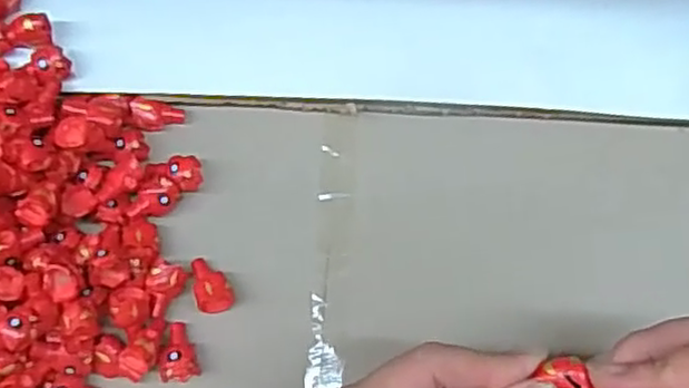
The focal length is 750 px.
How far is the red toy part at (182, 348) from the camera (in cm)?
33.3
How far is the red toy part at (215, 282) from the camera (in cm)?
34.0
